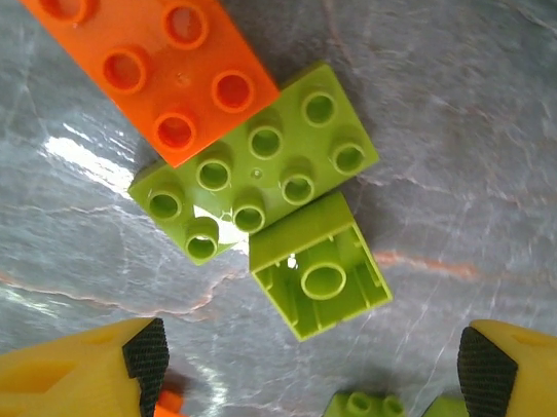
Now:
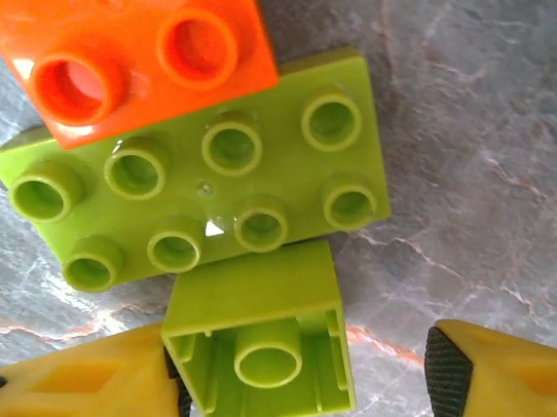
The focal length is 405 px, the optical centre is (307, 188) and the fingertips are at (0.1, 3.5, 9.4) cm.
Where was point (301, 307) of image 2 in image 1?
[331, 230]
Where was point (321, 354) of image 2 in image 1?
[359, 268]
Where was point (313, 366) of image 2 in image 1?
[355, 275]
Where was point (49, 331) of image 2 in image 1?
[179, 308]
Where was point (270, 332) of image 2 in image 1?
[318, 256]
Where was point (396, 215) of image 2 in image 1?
[388, 159]
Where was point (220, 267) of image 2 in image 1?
[278, 225]
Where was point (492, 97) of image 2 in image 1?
[424, 60]
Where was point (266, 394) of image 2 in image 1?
[329, 303]
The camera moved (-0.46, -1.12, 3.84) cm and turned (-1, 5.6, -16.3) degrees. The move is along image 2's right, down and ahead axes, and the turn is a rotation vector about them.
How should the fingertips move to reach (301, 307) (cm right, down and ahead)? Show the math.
Same point in image 1: (331, 230)
Lens distortion: small
With the camera's turn undone = (331, 230) rotated by (1, -5.6, 16.3) degrees = (280, 222)
Shift in y = 222 - 307 = -85 px
Pixels from centre = 222 - 188 = 34 px
Depth = (focal length * move down - pixels from centre * move ahead) / shift = (405 * (-1.12) - 34 * 3.84) / (-85) = (-453.6 - 130.56) / (-85) = -584.16 / (-85) = 6.9 cm
Right of the camera = (x - centre x) * depth / focal length = (301 - 307) * 6.9 / 405 = -0.1 cm
Down from the camera = (y - centre y) * depth / focal length = (307 - 188) * 6.9 / 405 = 2.0 cm
From the fingertips = (right, down, depth) - fingertips = (-0.1, 2.0, 6.9) - (0.1, 3.5, 9.4) = (-0.2, -1.5, -2.5) cm
Between the fingers? no
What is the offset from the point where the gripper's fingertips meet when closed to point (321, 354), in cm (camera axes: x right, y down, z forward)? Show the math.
Same point in image 1: (359, 268)
Lens distortion: small
With the camera's turn undone = (359, 268) rotated by (1, -5.6, 16.3) degrees = (296, 266)
Shift in y = 266 - 354 = -88 px
Pixels from centre = 266 - 188 = 78 px
Depth = (focal length * move down - pixels from centre * move ahead) / shift = (405 * (-1.12) - 78 * 3.84) / (-88) = (-453.6 - 299.52) / (-88) = -753.12 / (-88) = 8.6 cm
Right of the camera = (x - centre x) * depth / focal length = (321 - 307) * 8.6 / 405 = 0.3 cm
Down from the camera = (y - centre y) * depth / focal length = (354 - 188) * 8.6 / 405 = 3.5 cm
From the fingertips = (right, down, depth) - fingertips = (0.3, 3.5, 8.6) - (0.1, 3.5, 9.4) = (0.2, 0.0, -0.8) cm
Between the fingers? yes
